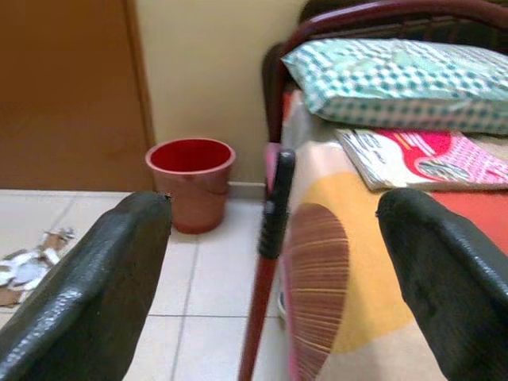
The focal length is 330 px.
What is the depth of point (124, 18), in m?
1.027
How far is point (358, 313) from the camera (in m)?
0.382
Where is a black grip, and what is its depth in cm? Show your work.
Position in the image: (275, 206)
Edge pixels: (266, 202), (287, 205)
Size in pixels = √((287 - 266)² + (205 - 202)²) = 21 px
True size ≈ 1.7 cm
Distance from the camera = focal length · true size / size in pixels = 330 · 1.7 / 21 = 26.7 cm
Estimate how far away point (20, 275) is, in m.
1.009
